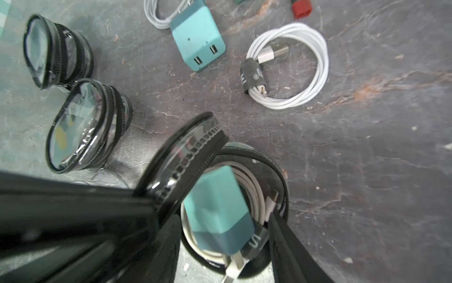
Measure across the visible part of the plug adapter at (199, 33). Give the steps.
True span ≈ 4.1 cm
Edge pixels: (176, 44), (217, 26)
Span in pixels = √((217 − 176)² + (44 − 26)²) = 45 px
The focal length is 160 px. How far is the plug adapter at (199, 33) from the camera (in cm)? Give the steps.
Depth = focal length × true span / span in pixels = 160 × 4.1 / 45 = 14.6 cm
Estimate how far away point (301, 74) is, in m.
0.135
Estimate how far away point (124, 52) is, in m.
0.212
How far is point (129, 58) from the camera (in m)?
0.208
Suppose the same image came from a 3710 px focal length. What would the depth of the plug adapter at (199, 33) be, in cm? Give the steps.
Depth = focal length × true span / span in pixels = 3710 × 4.1 / 45 = 338.0 cm
